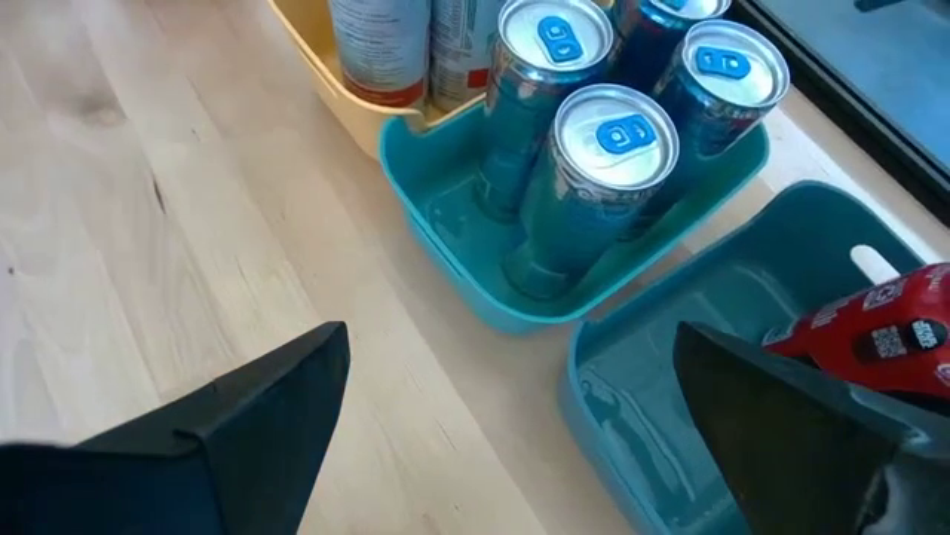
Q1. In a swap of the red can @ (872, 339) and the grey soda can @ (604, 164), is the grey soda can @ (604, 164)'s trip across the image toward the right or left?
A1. right

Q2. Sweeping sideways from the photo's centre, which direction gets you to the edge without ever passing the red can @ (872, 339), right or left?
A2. left

